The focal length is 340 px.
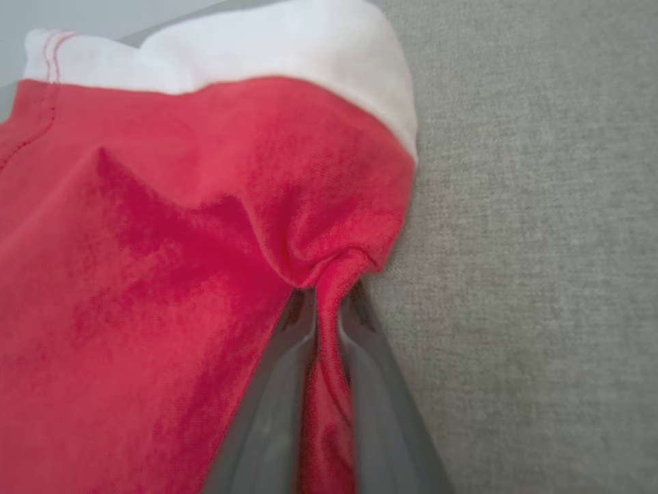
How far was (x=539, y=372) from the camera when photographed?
0.074 metres

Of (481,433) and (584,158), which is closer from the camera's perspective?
(481,433)

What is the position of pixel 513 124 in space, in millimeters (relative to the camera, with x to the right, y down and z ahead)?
(60, -40, 110)

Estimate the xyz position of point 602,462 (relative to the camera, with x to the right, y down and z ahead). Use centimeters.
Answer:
(5.7, 4.5, 6.3)

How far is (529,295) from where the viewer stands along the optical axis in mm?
83

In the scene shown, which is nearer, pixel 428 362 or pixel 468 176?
pixel 428 362

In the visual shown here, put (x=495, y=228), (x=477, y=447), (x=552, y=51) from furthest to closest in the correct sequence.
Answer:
(x=552, y=51) → (x=495, y=228) → (x=477, y=447)

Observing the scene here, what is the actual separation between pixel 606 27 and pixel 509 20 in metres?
0.035

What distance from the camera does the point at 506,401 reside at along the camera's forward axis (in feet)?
0.243

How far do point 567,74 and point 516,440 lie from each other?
11.6cm

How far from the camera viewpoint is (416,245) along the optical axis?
0.100 metres

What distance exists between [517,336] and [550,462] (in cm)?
2.8

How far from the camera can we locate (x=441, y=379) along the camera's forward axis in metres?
0.081

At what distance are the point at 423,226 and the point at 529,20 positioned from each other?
10.2 cm

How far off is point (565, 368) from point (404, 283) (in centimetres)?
4.4

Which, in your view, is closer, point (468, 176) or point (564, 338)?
point (564, 338)

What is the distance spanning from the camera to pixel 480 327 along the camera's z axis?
3.28 inches

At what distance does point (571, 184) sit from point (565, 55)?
57 mm

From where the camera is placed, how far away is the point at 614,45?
0.113 meters

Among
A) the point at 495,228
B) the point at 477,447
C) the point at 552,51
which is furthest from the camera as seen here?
the point at 552,51

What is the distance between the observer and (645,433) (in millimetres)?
63

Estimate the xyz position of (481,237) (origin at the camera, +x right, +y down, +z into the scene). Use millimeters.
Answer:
(43, -3, 94)

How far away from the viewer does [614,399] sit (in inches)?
2.64
